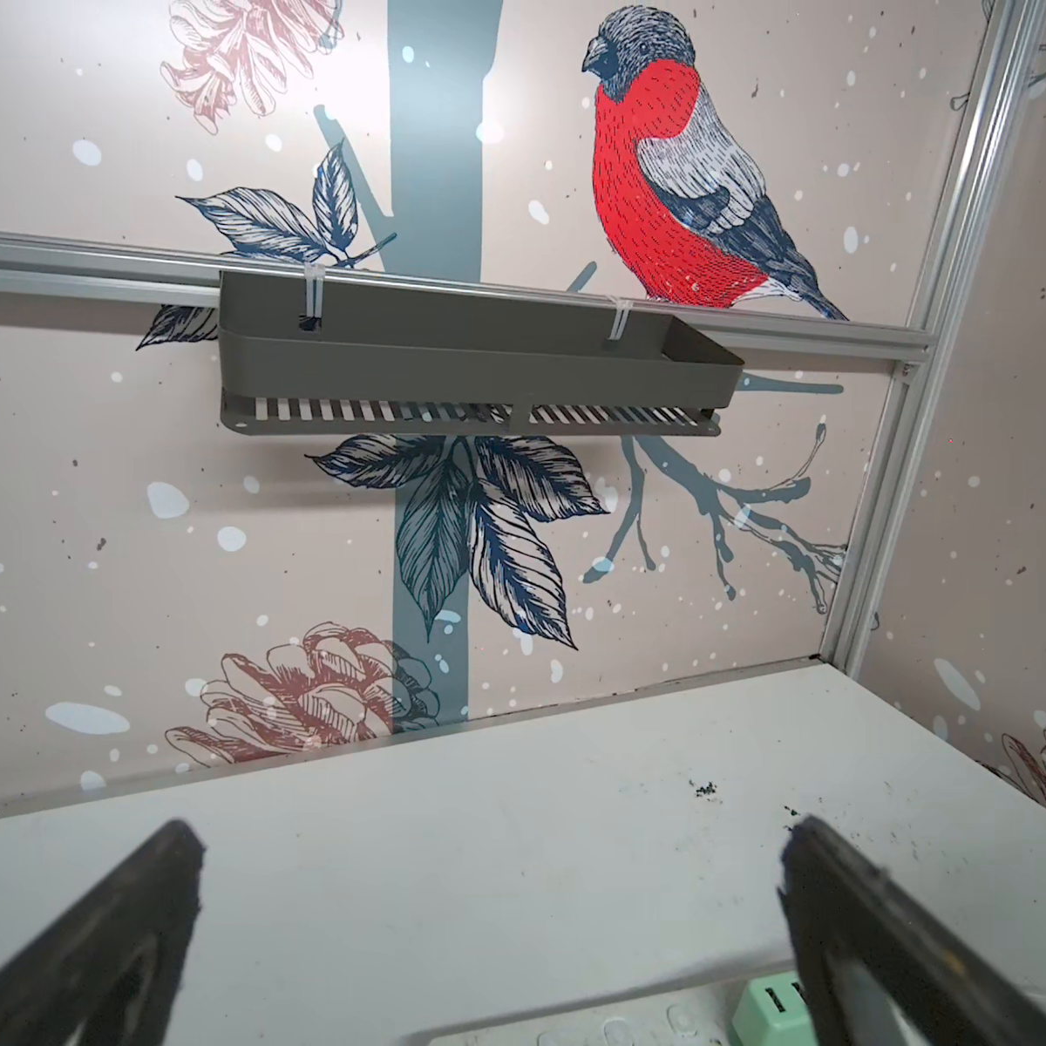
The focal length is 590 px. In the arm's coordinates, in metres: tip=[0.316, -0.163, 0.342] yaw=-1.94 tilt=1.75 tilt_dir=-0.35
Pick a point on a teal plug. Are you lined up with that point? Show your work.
Teal plug: pixel (774, 1008)
Spot straight below the gripper: below the image
Gap right in the image ≈ 0.183 m
Gap up in the image ≈ 0.162 m
Image right, in the arm's axes = (cos(yaw), sin(yaw)) = (cos(-1.94), sin(-1.94)) = (-0.361, -0.933)
Image up, in the arm's axes = (-sin(yaw), cos(yaw)) = (0.933, -0.361)
Move = gap right × image right + gap up × image up = 0.183 × (-0.361, -0.933) + 0.162 × (0.933, -0.361) = (0.085, -0.229) m
Goal = tip + move = (0.316, -0.163) + (0.085, -0.229) = (0.401, -0.392) m
Distance to move = √(0.085² + (-0.229)²) = 0.244 m
Lined up (within 0.02 m)? 0.244 ≥ 0.02, so no
